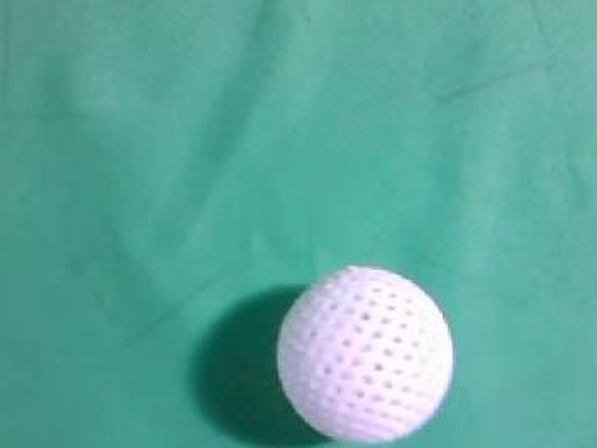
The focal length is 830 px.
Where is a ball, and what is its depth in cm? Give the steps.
Location: (365, 347)
Opposite edges: (302, 294), (428, 420)
Apparent size = √((428 - 302)² + (420 - 294)²) = 178 px
True size ≈ 4.0 cm
Distance from the camera = focal length · true size / apparent size = 830 · 4.0 / 178 = 18.7 cm
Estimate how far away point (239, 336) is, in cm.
21.7
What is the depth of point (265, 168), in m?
0.218
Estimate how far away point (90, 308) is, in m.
0.219
